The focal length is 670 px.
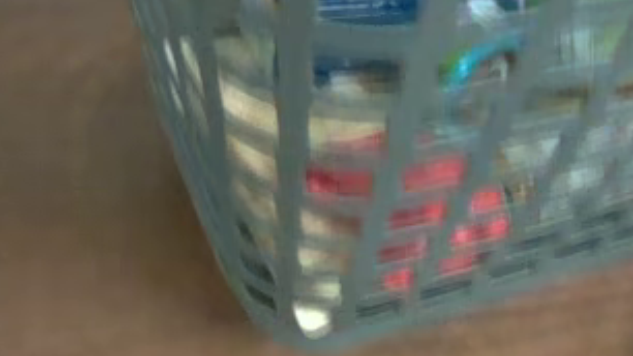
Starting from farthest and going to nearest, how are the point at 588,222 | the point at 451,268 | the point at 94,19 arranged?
the point at 94,19 > the point at 588,222 > the point at 451,268

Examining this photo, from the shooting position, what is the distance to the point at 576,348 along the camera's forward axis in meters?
0.348

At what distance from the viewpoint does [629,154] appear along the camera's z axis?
0.882 ft

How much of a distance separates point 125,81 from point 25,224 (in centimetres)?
13.7

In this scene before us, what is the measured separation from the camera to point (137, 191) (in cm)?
39.4

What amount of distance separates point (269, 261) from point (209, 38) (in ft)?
0.349

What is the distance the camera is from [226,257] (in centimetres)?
30.6

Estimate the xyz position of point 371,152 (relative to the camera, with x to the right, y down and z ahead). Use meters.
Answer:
(0.016, -0.007, 0.205)

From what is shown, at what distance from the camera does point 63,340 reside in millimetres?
320

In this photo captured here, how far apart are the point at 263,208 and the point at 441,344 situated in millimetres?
150

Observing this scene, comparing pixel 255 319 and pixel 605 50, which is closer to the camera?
pixel 605 50

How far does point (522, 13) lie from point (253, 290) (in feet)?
0.568

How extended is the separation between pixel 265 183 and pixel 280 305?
0.081m

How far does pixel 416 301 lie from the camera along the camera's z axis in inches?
12.02

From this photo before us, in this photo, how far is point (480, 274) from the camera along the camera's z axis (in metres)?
0.308

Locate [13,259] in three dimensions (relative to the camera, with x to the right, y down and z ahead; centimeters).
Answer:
(-16.4, 4.4, 35.1)

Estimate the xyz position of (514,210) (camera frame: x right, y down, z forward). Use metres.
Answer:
(0.076, 0.013, 0.266)

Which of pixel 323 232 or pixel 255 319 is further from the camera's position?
pixel 255 319

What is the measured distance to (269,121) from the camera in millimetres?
201

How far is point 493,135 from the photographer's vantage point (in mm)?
219

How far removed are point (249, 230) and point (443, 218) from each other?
0.074 metres

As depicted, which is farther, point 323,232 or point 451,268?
point 451,268

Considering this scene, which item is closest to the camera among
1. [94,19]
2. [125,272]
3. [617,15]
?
[617,15]
